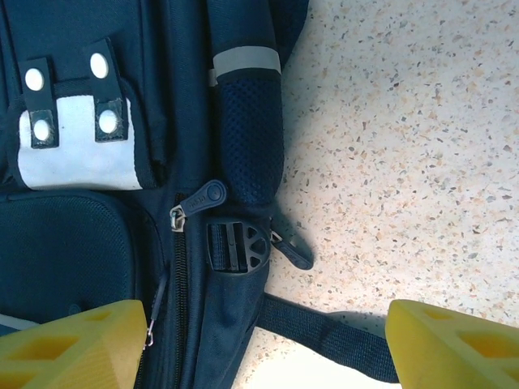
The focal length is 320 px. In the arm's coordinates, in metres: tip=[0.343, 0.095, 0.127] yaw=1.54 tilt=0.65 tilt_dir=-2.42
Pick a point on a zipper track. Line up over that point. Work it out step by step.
Zipper track: pixel (181, 250)
Where the gripper would land: (352, 253)
Error right in the picture ≈ -0.080 m
Error up in the picture ≈ 0.006 m
Picture right, in the arm's axes = (cos(yaw), sin(yaw)) = (cos(1.54), sin(1.54)) = (0.031, 1.000)
Picture up, in the arm's axes = (-sin(yaw), cos(yaw)) = (-1.000, 0.031)
Move = error right × picture right + error up × picture up = -0.080 × (0.031, 1.000) + 0.006 × (-1.000, 0.031) = (-0.008, -0.080) m
New position = tip + move = (0.343, 0.095) + (-0.008, -0.080) = (0.335, 0.015) m
Length of the move = √((-0.008)² + (-0.080)²) = 0.080 m
Lined up to begin with (within 0.02 m)? 0.080 ≥ 0.02, so no
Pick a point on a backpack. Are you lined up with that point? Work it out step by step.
Backpack: pixel (141, 133)
Where the gripper would land: (352, 253)
Error right in the picture ≈ -0.102 m
Error up in the picture ≈ 0.072 m
Picture right, in the arm's axes = (cos(yaw), sin(yaw)) = (cos(1.54), sin(1.54)) = (0.031, 1.000)
Picture up, in the arm's axes = (-sin(yaw), cos(yaw)) = (-1.000, 0.031)
Move = error right × picture right + error up × picture up = -0.102 × (0.031, 1.000) + 0.072 × (-1.000, 0.031) = (-0.075, -0.100) m
New position = tip + move = (0.343, 0.095) + (-0.075, -0.100) = (0.268, -0.005) m
Length of the move = √((-0.075)² + (-0.100)²) = 0.125 m
Lined up (within 0.02 m)? 0.125 ≥ 0.02, so no
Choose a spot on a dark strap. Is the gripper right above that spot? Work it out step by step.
Dark strap: pixel (355, 348)
Where the gripper would land: (352, 253)
Error right in the picture ≈ 0.002 m
Error up in the picture ≈ -0.058 m
Picture right, in the arm's axes = (cos(yaw), sin(yaw)) = (cos(1.54), sin(1.54)) = (0.031, 1.000)
Picture up, in the arm's axes = (-sin(yaw), cos(yaw)) = (-1.000, 0.031)
Move = error right × picture right + error up × picture up = 0.002 × (0.031, 1.000) + (-0.058) × (-1.000, 0.031) = (0.058, 0.000) m
New position = tip + move = (0.343, 0.095) + (0.058, 0.000) = (0.401, 0.095) m
Length of the move = √(0.058² + 0.000²) = 0.058 m
Lined up (within 0.02 m)? 0.058 ≥ 0.02, so no
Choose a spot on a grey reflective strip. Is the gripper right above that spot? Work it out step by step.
Grey reflective strip: pixel (246, 57)
Where the gripper would land: (352, 253)
Error right in the picture ≈ -0.038 m
Error up in the picture ≈ 0.106 m
Picture right, in the arm's axes = (cos(yaw), sin(yaw)) = (cos(1.54), sin(1.54)) = (0.031, 1.000)
Picture up, in the arm's axes = (-sin(yaw), cos(yaw)) = (-1.000, 0.031)
Move = error right × picture right + error up × picture up = -0.038 × (0.031, 1.000) + 0.106 × (-1.000, 0.031) = (-0.107, -0.035) m
New position = tip + move = (0.343, 0.095) + (-0.107, -0.035) = (0.236, 0.060) m
Length of the move = √((-0.107)² + (-0.035)²) = 0.113 m
Lined up (within 0.02 m)? 0.113 ≥ 0.02, so no
